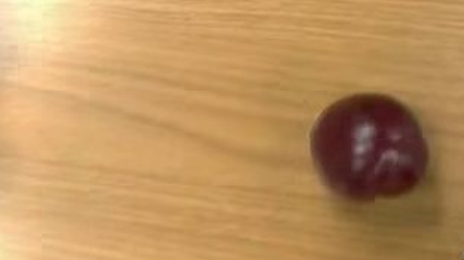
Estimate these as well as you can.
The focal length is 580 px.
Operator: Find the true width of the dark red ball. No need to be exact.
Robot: About 5 cm
